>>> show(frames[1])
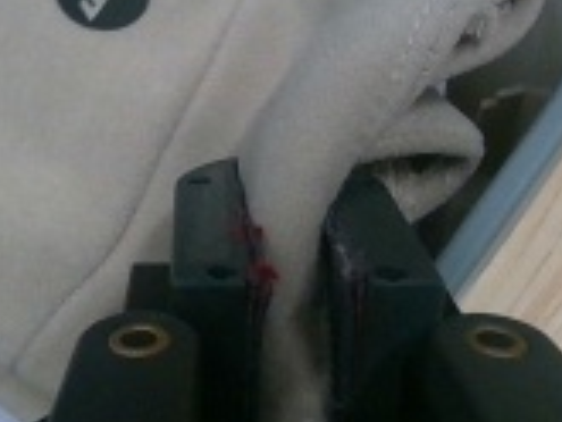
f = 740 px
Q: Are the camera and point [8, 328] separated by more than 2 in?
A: yes
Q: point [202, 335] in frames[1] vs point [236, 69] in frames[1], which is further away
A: point [236, 69] in frames[1]
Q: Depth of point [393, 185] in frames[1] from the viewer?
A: 4.4 in
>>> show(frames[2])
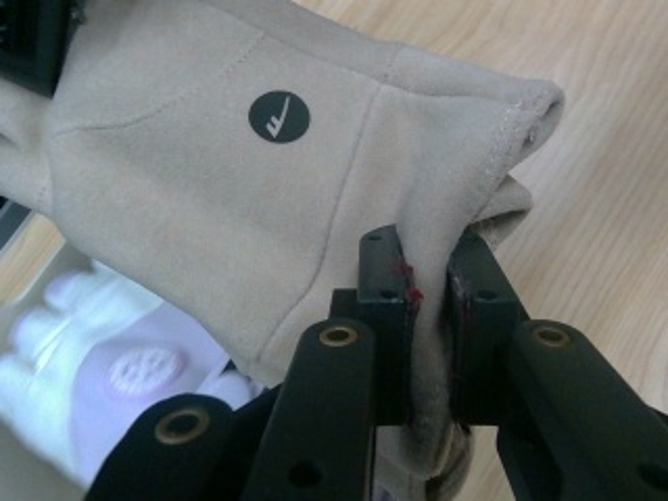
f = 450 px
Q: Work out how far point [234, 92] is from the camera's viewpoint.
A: 6.1 in
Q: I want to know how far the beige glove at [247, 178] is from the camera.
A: 5.5 in
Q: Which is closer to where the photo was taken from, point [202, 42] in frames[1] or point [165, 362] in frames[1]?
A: point [165, 362] in frames[1]
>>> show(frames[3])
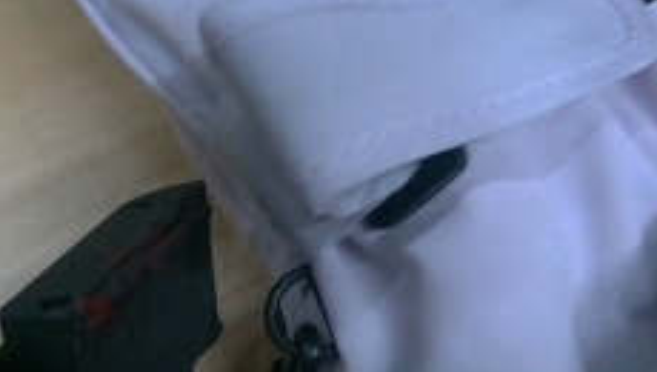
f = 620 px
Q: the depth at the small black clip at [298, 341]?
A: 3.5 in
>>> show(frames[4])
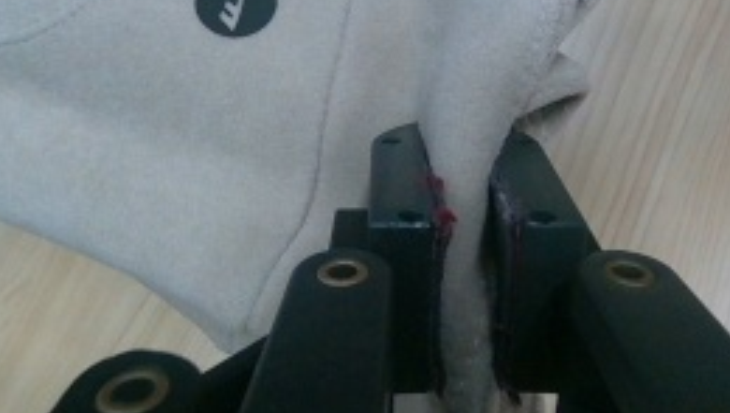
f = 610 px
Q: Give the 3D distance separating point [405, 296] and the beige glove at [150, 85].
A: 3.5 in
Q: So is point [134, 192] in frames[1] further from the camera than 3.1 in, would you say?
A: yes
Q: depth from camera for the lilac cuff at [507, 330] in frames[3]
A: 3.1 in
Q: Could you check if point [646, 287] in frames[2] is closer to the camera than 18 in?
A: yes
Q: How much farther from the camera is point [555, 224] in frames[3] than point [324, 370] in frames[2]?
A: 0.8 in
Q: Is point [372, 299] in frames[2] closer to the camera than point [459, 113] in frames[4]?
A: yes
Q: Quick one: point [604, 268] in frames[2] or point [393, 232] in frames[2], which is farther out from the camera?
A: point [604, 268] in frames[2]
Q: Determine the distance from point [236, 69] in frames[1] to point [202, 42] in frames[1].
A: 0.4 in
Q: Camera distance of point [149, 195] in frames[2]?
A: 5.7 in
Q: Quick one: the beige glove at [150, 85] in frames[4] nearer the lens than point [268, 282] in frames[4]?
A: no
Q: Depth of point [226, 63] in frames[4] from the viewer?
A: 5.3 in
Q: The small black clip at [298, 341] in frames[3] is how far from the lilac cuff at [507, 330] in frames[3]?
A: 1.2 in
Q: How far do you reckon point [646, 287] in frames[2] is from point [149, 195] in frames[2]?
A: 8.1 in
